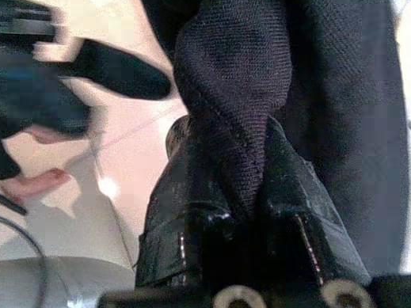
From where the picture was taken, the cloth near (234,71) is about 0.065 m away.
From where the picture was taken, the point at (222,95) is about 0.063 m away.
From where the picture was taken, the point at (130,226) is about 0.935 m away.
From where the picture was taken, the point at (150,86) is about 0.190 m away.
